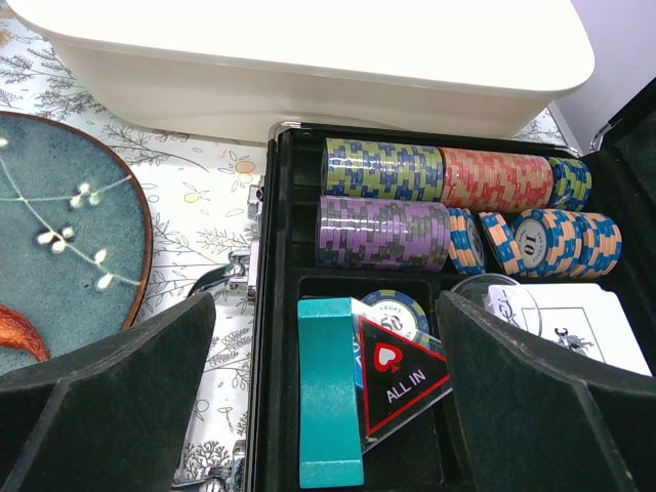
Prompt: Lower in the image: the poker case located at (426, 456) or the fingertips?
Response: the poker case located at (426, 456)

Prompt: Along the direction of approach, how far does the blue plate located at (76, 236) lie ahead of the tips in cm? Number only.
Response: 6.0

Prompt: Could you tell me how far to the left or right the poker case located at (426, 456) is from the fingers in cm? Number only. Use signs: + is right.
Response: 4.6

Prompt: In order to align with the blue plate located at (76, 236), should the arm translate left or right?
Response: left

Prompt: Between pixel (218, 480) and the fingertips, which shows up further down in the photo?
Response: pixel (218, 480)

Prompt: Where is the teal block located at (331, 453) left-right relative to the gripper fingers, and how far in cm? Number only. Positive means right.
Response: 0.3

